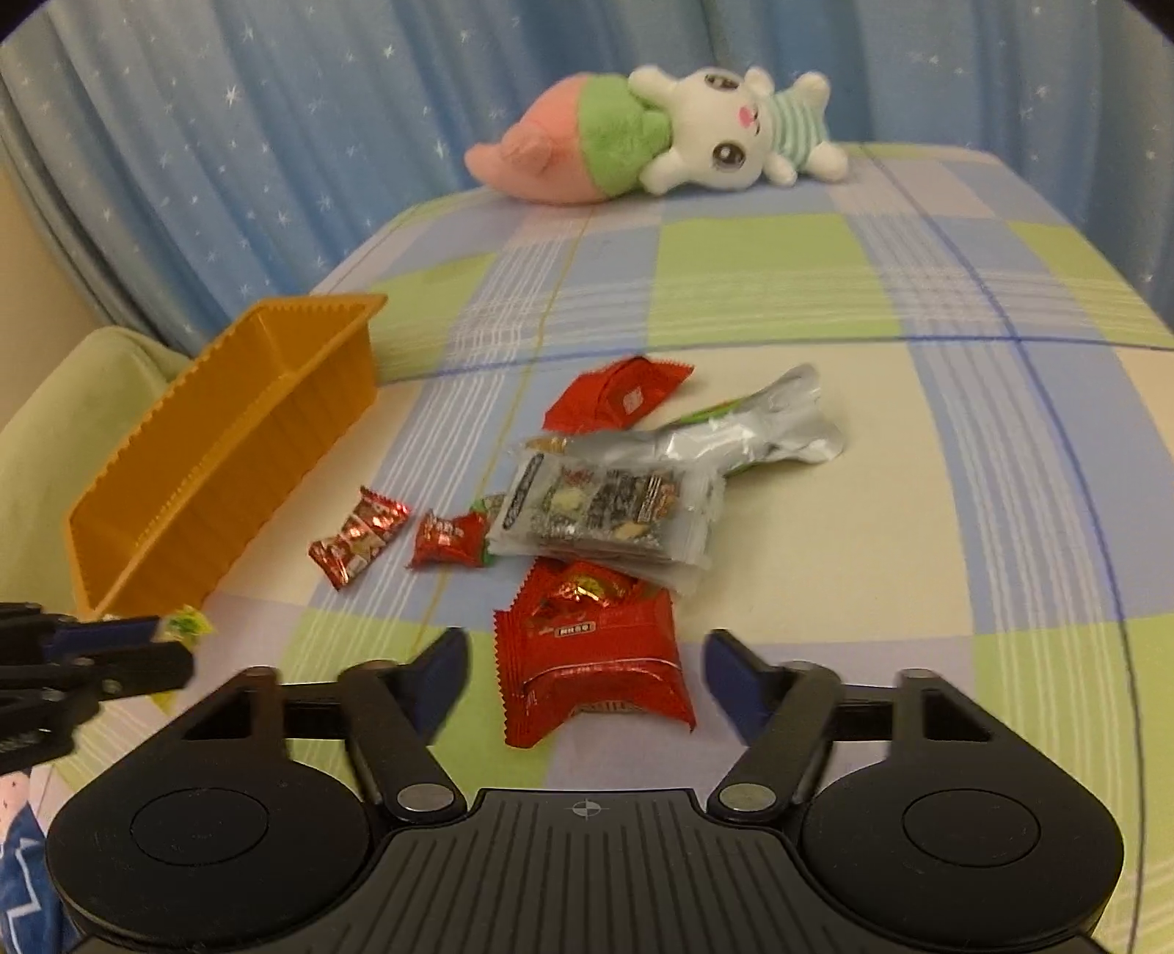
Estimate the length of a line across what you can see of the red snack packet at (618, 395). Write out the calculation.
Real size ≈ 8.0 cm
Endpoints: (543, 422), (693, 369)
Size in pixels = √((693 − 543)² + (422 − 369)²) = 159 px
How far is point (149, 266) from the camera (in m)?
0.864
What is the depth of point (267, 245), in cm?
88.6
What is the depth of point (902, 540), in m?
0.188
